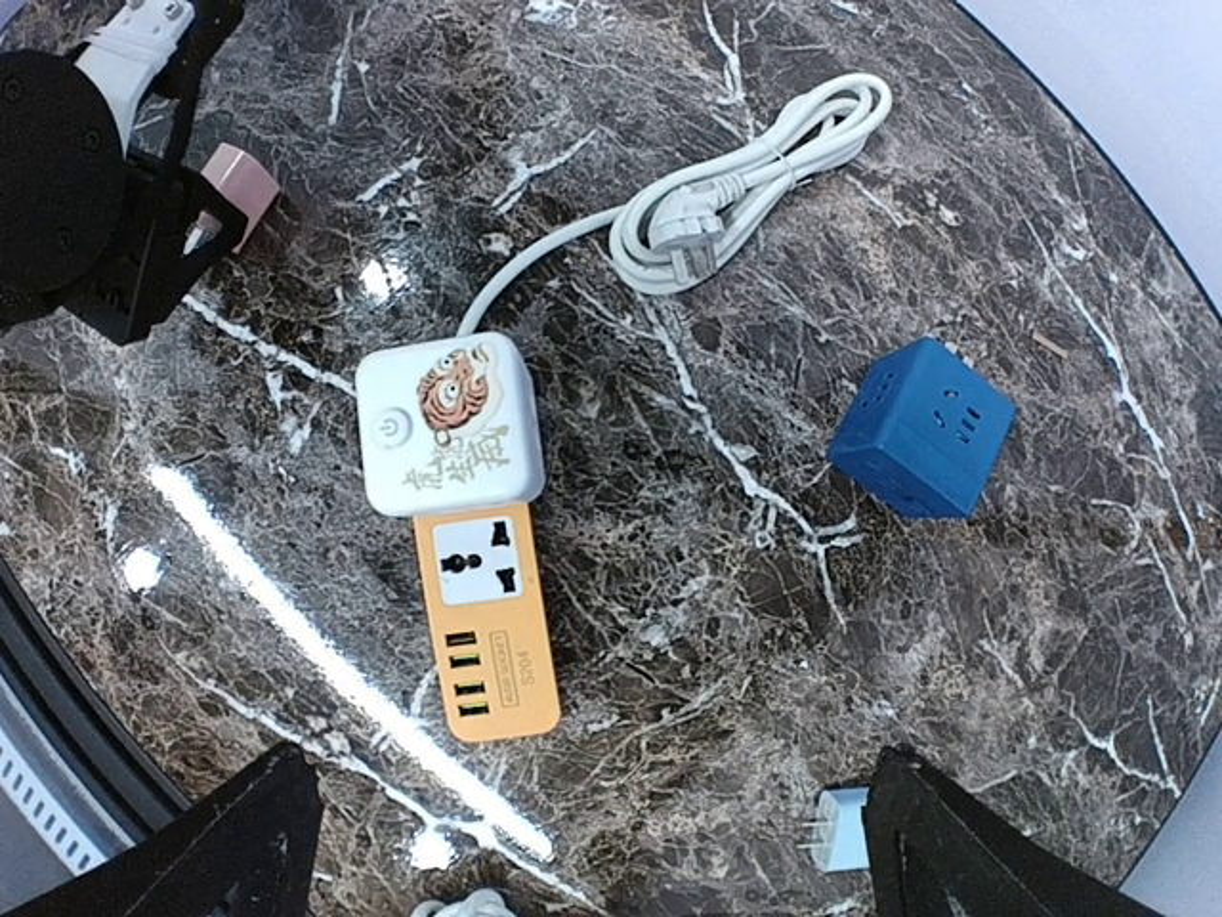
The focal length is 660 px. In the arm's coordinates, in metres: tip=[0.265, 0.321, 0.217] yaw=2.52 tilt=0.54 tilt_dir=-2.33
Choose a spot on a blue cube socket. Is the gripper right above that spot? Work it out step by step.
Blue cube socket: at (923, 425)
Going straight down, the gripper lands at: (560, 613)
Gap right in the image ≈ 0.150 m
Gap up in the image ≈ 0.081 m
Image right, in the arm's axes = (cos(yaw), sin(yaw)) = (cos(2.52), sin(2.52)) = (-0.813, 0.582)
Image up, in the arm's axes = (-sin(yaw), cos(yaw)) = (-0.582, -0.813)
Move = gap right * image right + gap up * image up = 0.150 * (-0.813, 0.582) + 0.081 * (-0.582, -0.813) = (-0.169, 0.021) m
Target = tip + move = (0.265, 0.321) + (-0.169, 0.021) = (0.096, 0.342) m
Length of the move = sqrt((-0.169)^2 + 0.021^2) = 0.170 m
Lined up (within 0.02 m)? 0.170 >= 0.02, so no
